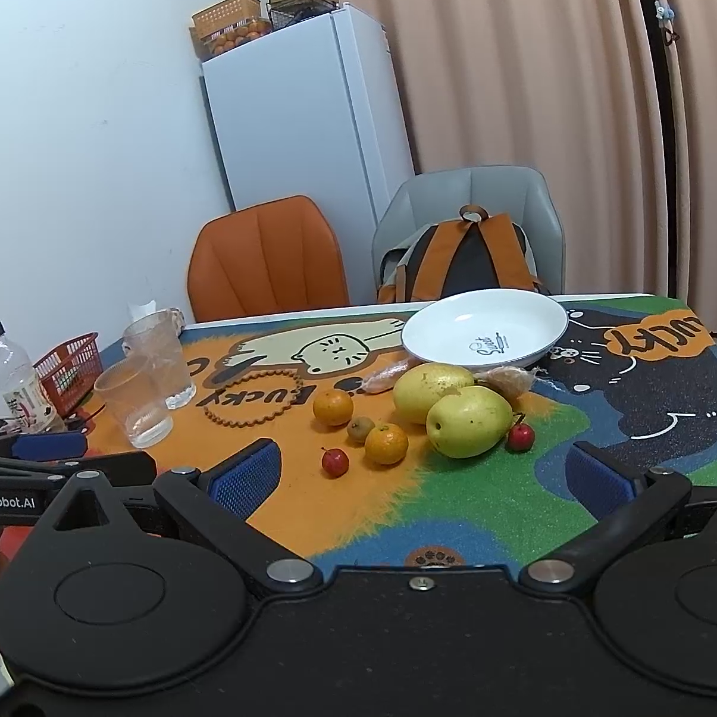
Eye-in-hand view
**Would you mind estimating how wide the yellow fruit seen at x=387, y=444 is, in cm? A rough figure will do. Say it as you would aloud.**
Four centimetres.

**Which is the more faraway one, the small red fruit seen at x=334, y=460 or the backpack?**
The backpack.

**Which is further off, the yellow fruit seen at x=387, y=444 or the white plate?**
The white plate.

